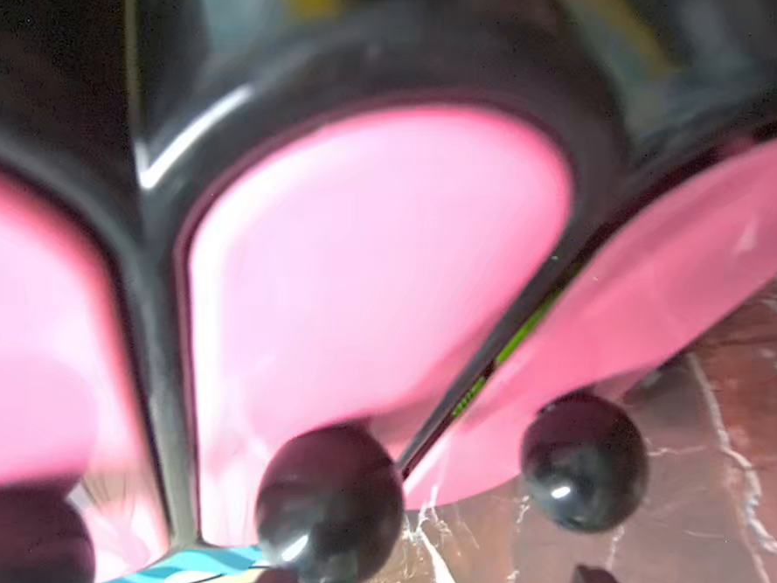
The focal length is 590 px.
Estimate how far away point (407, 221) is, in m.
0.071
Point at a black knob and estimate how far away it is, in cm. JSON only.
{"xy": [330, 494], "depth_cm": 11.3}
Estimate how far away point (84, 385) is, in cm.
8.3
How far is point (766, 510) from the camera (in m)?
0.134
